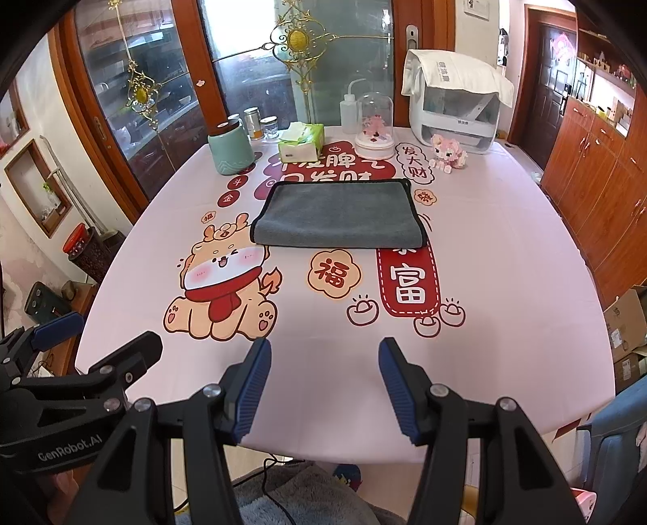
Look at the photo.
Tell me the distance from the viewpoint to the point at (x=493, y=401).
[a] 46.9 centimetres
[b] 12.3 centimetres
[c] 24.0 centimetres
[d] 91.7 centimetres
[c]
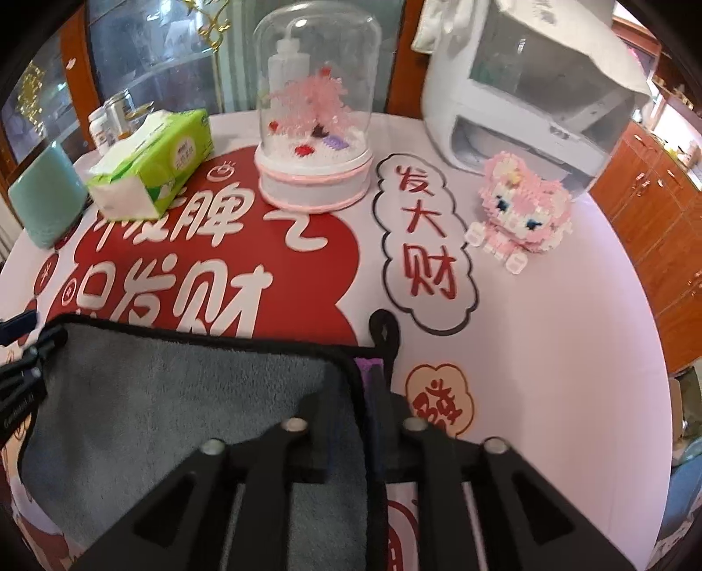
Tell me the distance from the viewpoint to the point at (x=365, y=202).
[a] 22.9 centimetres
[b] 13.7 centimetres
[a]
